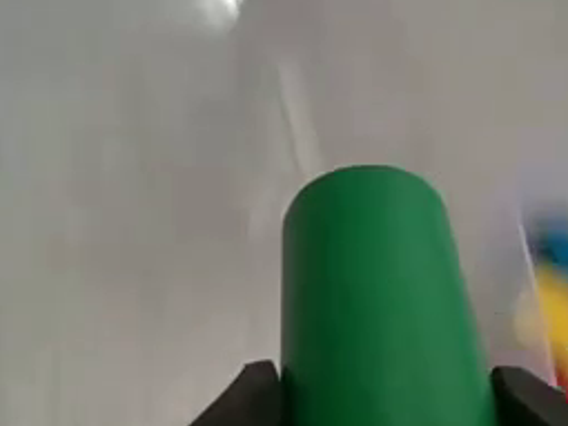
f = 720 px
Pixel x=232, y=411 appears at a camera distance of 0.088 metres.
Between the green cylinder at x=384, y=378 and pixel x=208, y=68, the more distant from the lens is pixel x=208, y=68.
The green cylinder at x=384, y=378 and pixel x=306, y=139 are 0.266 metres apart.
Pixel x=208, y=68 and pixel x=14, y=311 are 0.149 metres apart.
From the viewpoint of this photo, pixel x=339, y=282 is 0.104 metres away.
